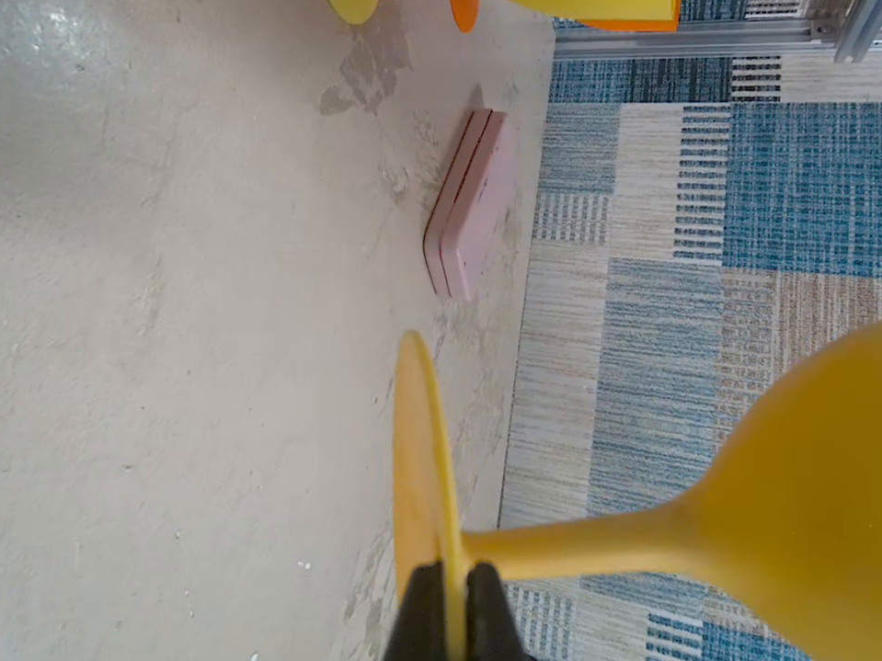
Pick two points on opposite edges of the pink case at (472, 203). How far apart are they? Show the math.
True size ~ 16.1 cm
Endpoints: (440, 295), (504, 112)
Apparent size = sqrt((504 - 440)**2 + (295 - 112)**2) = 194 px
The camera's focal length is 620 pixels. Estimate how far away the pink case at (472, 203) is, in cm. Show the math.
Distance from the camera = focal length * true size / apparent size = 620 * 16.1 / 194 = 51.5 cm
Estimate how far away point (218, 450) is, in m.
0.261
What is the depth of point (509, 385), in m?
0.776
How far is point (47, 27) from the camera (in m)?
0.179
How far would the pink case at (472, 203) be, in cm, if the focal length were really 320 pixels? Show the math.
Distance from the camera = focal length * true size / apparent size = 320 * 16.1 / 194 = 26.6 cm
